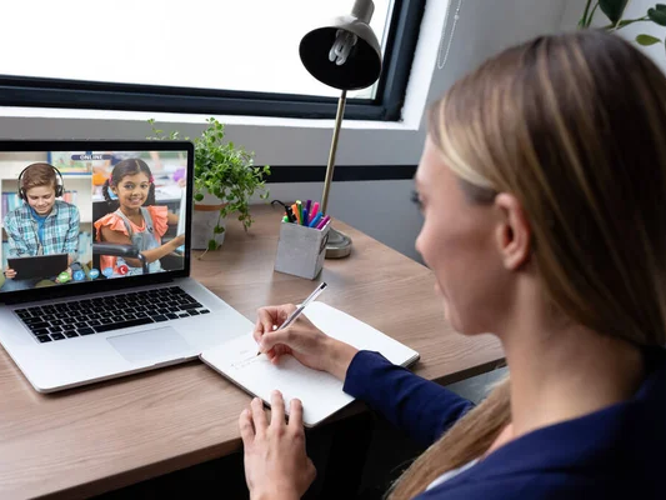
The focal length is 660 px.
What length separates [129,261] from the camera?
1.10m

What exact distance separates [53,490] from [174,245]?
54cm

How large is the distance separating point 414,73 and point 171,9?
29.7 inches

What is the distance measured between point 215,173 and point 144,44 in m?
0.51

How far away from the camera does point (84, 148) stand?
1007 millimetres

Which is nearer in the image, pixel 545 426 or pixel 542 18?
pixel 545 426

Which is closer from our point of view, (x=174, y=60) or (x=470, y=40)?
(x=174, y=60)

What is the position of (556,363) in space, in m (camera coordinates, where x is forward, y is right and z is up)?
(0.57, 0.19, -0.10)

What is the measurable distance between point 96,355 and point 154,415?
0.15 meters

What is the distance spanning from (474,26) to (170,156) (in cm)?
120

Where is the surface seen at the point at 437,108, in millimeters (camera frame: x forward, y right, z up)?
(595, 94, 127)

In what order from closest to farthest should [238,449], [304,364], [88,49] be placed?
[238,449] → [304,364] → [88,49]

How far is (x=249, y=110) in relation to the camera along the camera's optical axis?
5.71ft

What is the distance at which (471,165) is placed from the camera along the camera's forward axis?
0.55 metres

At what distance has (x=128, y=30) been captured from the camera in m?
1.57

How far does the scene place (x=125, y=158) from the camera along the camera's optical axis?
3.48ft

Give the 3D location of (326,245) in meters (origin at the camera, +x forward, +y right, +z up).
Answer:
(1.45, -0.01, 0.01)

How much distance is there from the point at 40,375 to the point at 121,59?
977mm

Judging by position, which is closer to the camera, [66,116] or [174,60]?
[66,116]

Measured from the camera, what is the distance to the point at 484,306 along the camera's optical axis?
60cm

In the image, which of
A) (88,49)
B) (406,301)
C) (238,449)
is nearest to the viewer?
(238,449)

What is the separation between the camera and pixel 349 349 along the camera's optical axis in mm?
984

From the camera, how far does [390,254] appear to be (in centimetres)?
154
